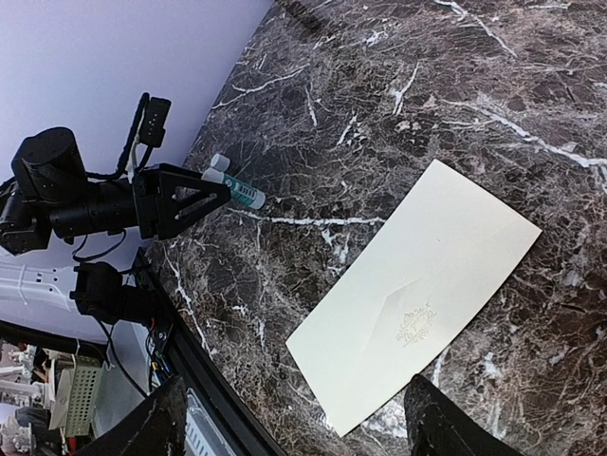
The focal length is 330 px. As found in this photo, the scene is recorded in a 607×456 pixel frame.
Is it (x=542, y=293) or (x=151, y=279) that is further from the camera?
(x=151, y=279)

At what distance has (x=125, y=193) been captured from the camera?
1.010 ft

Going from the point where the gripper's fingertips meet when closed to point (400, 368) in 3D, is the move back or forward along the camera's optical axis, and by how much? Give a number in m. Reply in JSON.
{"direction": "forward", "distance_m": 0.124}

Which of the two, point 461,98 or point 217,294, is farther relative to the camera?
point 217,294

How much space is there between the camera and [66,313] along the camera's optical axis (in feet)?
2.047

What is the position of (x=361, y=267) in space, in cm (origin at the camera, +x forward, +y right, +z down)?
(27.2, 5.7, 3.3)

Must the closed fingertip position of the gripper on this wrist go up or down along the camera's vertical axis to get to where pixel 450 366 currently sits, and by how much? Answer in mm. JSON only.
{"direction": "down", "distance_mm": 44}

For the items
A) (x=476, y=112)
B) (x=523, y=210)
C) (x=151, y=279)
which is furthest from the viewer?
(x=151, y=279)

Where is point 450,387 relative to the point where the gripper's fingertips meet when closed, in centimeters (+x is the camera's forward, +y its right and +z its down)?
(9.6, 10.7, 5.8)

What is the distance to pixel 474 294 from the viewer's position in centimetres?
19.8

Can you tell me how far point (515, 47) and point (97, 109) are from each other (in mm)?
694

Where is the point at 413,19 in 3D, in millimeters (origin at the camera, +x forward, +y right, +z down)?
(319, 144, -252)

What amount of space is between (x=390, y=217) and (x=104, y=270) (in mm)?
429

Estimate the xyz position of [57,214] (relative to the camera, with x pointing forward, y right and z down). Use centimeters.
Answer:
(28.0, -25.1, -1.5)

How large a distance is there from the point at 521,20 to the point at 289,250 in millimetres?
344

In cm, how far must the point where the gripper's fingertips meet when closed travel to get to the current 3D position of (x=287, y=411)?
21.9

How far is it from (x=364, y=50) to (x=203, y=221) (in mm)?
345

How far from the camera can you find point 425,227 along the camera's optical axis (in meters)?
0.241

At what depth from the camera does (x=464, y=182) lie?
22.9 centimetres

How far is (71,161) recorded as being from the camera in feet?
0.842

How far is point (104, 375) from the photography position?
656 mm

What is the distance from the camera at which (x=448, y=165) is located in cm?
24.5

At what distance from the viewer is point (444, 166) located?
24.4cm

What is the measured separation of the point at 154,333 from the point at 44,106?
0.493 meters

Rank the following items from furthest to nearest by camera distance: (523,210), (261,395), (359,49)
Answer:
(359,49), (261,395), (523,210)

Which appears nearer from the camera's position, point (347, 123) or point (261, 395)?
point (261, 395)

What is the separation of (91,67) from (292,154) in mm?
489
